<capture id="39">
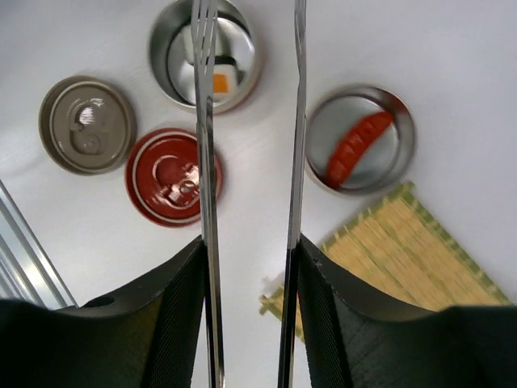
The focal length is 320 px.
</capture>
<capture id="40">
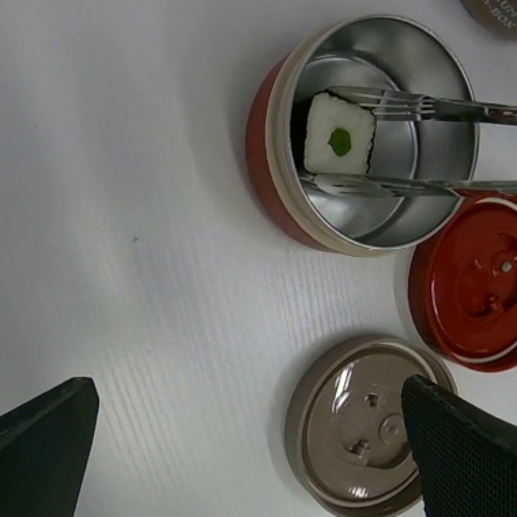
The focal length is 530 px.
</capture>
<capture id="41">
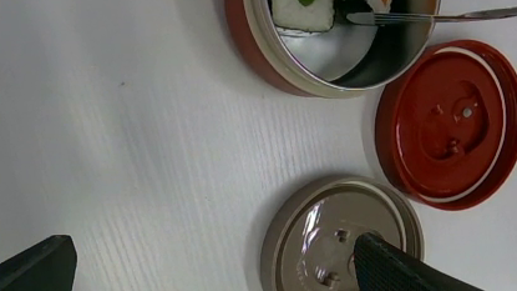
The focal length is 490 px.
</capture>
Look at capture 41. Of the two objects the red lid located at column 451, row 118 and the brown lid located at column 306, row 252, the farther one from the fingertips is the red lid.
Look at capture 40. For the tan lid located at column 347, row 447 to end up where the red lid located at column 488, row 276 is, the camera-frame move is 98 mm to the right, 107 mm up and 20 mm forward.
